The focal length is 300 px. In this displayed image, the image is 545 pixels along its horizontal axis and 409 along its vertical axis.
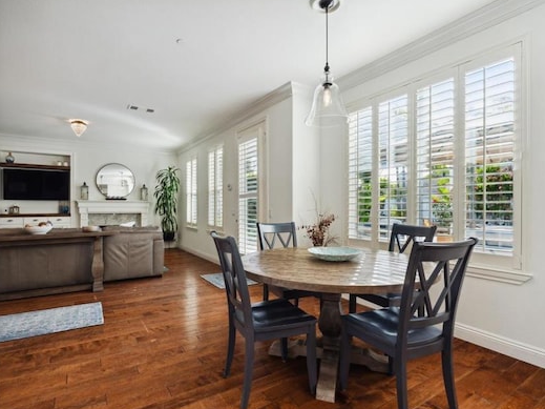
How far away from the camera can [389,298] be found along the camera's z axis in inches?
83.9

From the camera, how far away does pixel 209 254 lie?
5.97m

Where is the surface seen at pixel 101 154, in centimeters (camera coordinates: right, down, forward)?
(-404, -119, 706)

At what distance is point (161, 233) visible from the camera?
4.49m

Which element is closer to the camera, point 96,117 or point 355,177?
point 355,177

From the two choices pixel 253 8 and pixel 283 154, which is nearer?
pixel 253 8

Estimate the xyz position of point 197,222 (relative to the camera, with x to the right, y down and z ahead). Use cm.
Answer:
(-165, 40, 666)

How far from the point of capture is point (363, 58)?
10.2 feet

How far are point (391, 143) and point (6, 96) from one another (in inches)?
195

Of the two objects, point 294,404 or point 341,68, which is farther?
point 341,68

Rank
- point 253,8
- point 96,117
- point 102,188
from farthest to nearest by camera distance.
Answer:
point 102,188 > point 96,117 > point 253,8

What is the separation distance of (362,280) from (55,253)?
386 centimetres

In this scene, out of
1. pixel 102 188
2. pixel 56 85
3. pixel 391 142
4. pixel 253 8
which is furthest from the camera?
pixel 102 188

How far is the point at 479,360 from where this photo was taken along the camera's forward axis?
2185 mm

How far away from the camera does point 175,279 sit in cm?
447

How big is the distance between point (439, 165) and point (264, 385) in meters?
2.23

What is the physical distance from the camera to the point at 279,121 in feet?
13.1

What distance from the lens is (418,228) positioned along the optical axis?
2382 millimetres

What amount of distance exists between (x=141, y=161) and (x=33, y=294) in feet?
14.9

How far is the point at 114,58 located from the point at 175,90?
936mm

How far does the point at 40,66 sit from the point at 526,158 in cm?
452

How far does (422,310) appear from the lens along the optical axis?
1.83m

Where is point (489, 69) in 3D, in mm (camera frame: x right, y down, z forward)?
(1654, -1023, 2371)
